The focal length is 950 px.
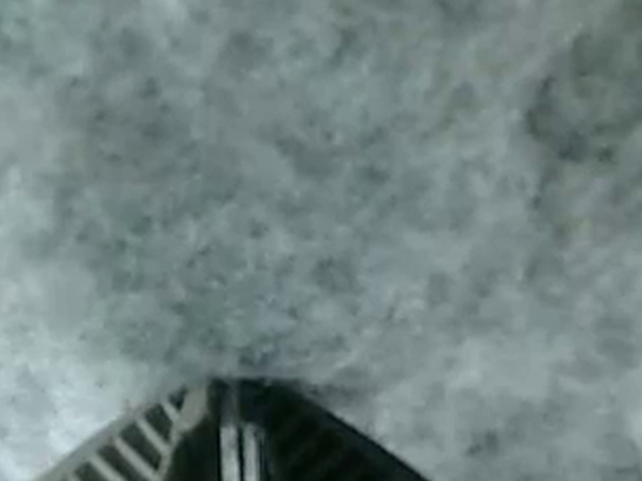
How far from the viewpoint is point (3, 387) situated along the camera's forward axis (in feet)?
0.338

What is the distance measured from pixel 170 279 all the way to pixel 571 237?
0.041 metres

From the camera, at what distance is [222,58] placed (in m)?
0.085

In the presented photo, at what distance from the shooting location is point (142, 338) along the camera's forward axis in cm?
10.1

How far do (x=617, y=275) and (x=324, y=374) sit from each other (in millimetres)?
33

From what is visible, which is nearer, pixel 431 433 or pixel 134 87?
pixel 134 87

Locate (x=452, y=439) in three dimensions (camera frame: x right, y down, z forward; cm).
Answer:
(1.6, 2.4, 11.3)

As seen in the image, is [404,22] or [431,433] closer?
[404,22]

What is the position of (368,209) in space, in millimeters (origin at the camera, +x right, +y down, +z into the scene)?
(5, -3, 94)

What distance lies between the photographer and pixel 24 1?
0.081 m

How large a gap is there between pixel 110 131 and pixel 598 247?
51 millimetres

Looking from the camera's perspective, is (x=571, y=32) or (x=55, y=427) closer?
(x=571, y=32)

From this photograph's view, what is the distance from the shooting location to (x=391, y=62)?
8.6 centimetres

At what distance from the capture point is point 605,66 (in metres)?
0.088

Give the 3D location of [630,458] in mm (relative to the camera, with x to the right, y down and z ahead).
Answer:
(38, 27, 117)

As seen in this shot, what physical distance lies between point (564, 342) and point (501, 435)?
1.5cm

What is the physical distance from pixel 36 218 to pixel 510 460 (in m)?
0.063

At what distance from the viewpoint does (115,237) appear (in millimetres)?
94

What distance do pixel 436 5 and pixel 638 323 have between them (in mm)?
44

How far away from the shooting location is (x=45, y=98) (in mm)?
85

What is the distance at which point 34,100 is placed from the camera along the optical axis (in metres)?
0.086
